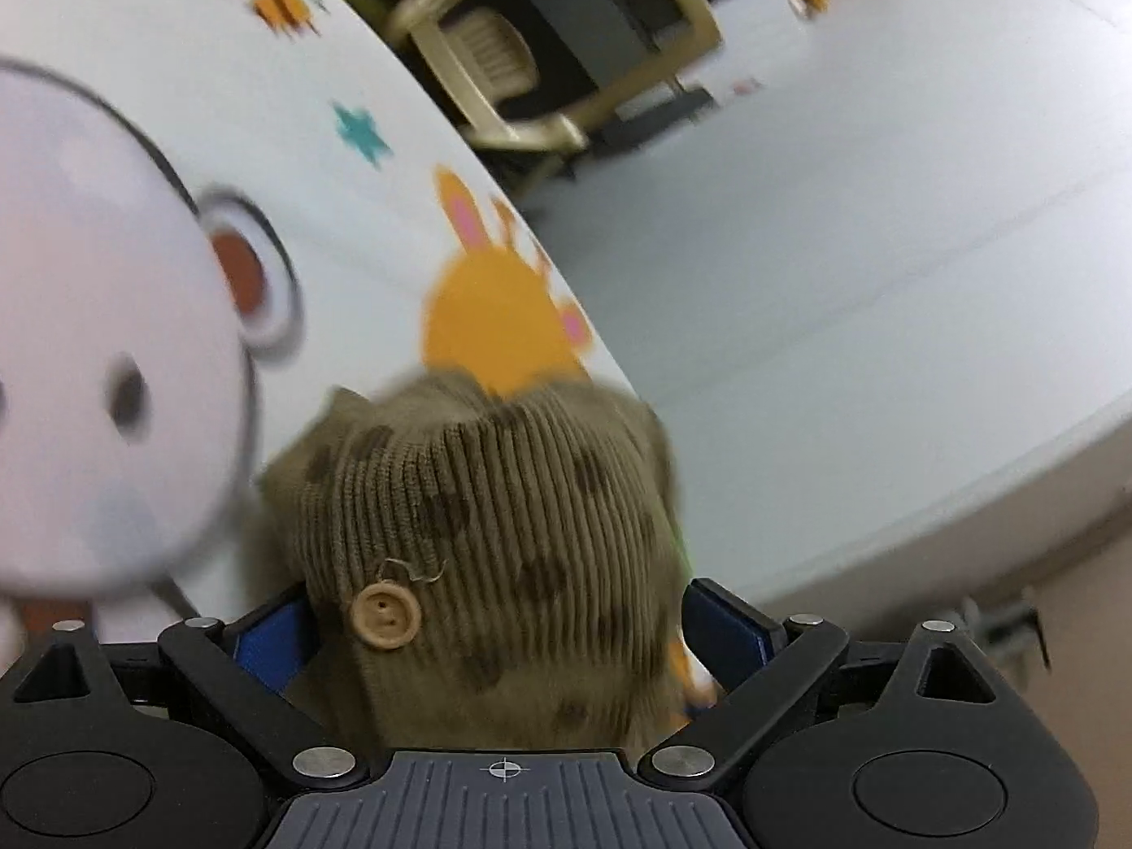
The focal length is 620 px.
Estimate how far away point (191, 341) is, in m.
0.173
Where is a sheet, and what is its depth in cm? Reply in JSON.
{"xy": [93, 244], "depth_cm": 14.9}
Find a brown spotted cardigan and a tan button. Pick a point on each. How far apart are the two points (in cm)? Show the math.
Brown spotted cardigan: at (492, 519), depth ≈ 12.1 cm
Tan button: at (386, 616), depth ≈ 11.7 cm
Offset in the image plane ≈ 2.8 cm
Depth offset = 12.1 − 11.7 = 0.4 cm
Straight-line distance = √(offset in the image plane² + depth offset²) = √(2.8² + 0.4²) = 2.8 cm
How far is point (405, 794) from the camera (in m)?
0.057
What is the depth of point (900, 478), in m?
0.723
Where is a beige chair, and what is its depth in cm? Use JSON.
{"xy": [493, 54], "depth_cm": 99.3}
